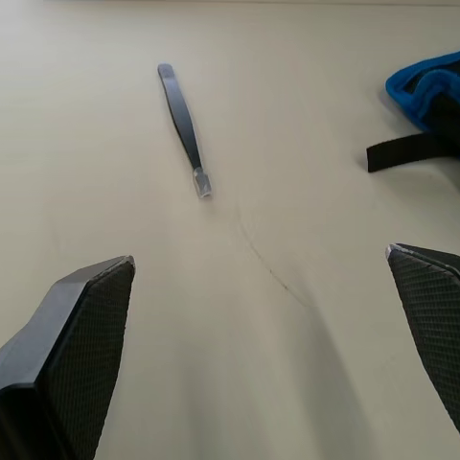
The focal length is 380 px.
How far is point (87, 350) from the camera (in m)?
0.07
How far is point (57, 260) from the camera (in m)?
0.15
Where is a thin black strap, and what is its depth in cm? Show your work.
Position in the image: (424, 146)
Opposite edges: (409, 136), (413, 161)
Apparent span = sqrt((413 - 409)**2 + (161 - 136)**2) = 25 px
Actual span ~ 1.4 cm
Depth = focal length * actual span / apparent span = 380 * 1.4 / 25 = 21.3 cm
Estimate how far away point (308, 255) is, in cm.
16.2
